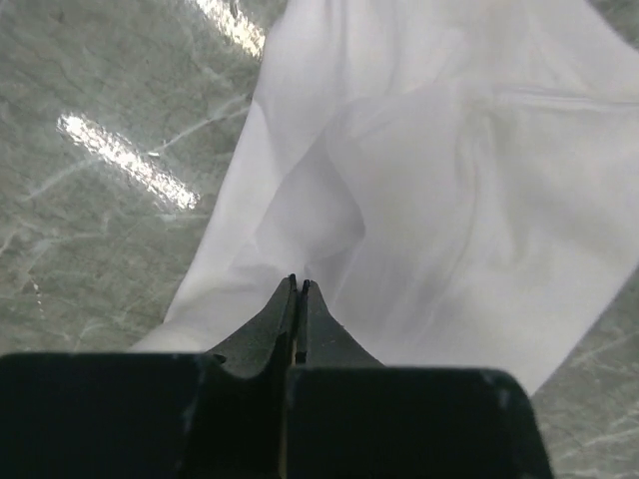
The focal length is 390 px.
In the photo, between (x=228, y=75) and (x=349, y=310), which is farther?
(x=349, y=310)

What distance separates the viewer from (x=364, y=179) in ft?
0.609

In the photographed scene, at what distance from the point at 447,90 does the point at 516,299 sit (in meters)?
0.123

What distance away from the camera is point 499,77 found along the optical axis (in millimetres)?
174

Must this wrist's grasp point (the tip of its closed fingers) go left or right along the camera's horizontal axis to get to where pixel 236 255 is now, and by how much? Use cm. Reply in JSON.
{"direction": "left", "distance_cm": 3.5}

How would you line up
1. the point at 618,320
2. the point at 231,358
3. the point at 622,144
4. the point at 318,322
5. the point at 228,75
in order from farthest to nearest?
the point at 618,320
the point at 622,144
the point at 228,75
the point at 318,322
the point at 231,358

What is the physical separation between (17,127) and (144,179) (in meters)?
0.054

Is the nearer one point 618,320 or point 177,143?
point 177,143

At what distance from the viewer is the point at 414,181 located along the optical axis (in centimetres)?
18.8

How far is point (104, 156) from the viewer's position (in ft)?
0.560

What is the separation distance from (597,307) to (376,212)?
0.150 metres

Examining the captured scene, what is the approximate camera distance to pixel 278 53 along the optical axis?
0.153 meters

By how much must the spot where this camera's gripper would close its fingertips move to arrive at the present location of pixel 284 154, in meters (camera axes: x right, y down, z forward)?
(-0.010, -0.058, 0.028)

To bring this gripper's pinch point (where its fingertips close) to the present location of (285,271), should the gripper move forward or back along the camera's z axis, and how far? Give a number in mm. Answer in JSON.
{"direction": "forward", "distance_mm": 49}

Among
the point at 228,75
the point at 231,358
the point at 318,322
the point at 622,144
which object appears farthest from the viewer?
the point at 622,144

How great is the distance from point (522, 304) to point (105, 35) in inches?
9.57

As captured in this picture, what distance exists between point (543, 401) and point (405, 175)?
18.3cm

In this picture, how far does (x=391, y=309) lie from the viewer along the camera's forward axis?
0.214 metres

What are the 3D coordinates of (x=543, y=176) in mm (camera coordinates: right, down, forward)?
(113, -33, 194)

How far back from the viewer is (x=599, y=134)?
0.618 ft

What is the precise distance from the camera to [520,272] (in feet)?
0.700

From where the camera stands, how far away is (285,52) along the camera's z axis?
0.153 meters

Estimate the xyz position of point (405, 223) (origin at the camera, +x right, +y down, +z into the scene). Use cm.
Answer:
(4.4, -1.0, 19.6)

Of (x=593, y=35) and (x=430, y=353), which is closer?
(x=593, y=35)

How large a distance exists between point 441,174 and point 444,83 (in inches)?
1.62

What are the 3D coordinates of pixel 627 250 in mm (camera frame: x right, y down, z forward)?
(172, 5, 215)

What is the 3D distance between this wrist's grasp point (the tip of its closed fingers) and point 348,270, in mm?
58
